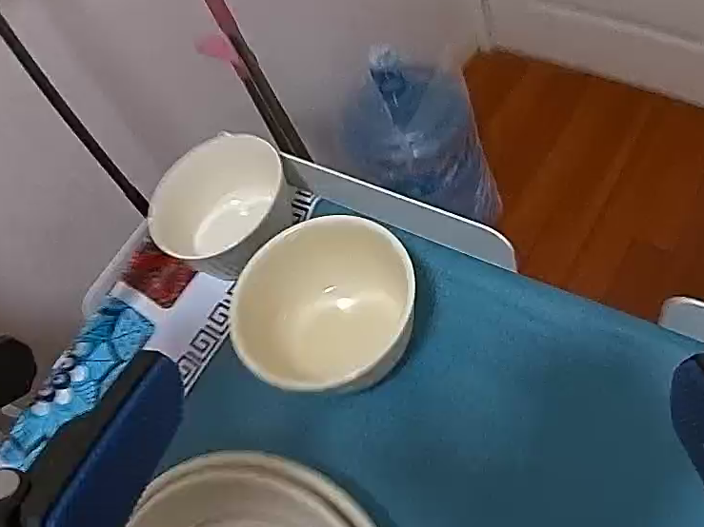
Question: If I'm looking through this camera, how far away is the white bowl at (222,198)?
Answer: 459 millimetres

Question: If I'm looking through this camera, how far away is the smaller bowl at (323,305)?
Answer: 390 millimetres

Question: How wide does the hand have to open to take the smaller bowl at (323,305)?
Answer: 115 millimetres

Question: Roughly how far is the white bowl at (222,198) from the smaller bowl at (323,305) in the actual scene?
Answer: 138 millimetres

